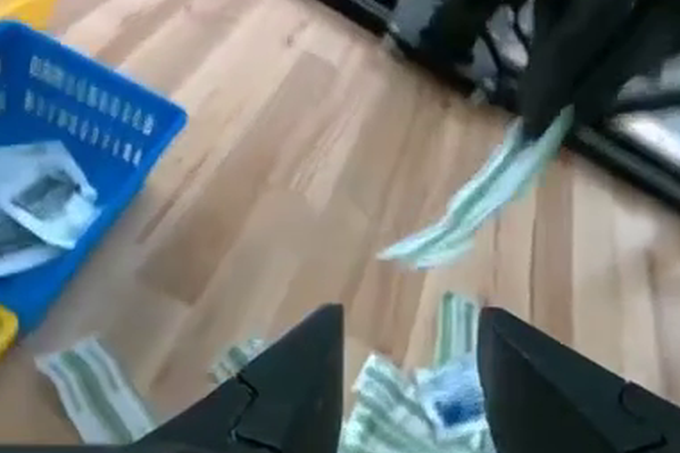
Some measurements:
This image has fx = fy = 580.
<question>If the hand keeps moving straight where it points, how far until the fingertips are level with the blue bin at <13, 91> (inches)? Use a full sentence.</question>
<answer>Looking down the gripper's axis, the fingertips are behind the blue bin at <13, 91> by 9.9 inches.</answer>
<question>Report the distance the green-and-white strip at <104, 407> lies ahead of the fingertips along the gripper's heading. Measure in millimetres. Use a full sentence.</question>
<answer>In the pointing direction, the distance still to close between the jaws and the green-and-white strip at <104, 407> is 134 millimetres.</answer>
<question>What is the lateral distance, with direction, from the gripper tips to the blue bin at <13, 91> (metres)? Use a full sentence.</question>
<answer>The side offset from the fingertips to the blue bin at <13, 91> works out to 0.218 metres to the left.</answer>
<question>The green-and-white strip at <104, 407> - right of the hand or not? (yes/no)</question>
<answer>no</answer>
